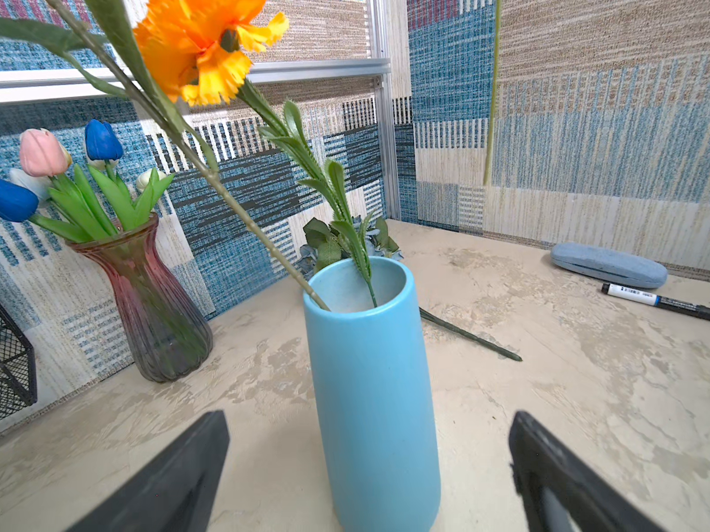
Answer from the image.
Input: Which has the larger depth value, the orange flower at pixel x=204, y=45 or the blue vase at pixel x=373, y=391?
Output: blue vase
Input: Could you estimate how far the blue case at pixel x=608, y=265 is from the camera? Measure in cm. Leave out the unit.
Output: 48.2
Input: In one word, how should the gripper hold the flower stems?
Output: Gently
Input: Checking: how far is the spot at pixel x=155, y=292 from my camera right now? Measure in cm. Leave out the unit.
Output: 42.3
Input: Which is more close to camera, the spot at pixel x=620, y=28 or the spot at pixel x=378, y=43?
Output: spot at pixel x=620, y=28
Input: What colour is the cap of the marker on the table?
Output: The marker's cap is black.
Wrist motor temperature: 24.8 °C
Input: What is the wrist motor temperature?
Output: It is 24.8 °C
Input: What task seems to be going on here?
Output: Arranging flowers in a vase
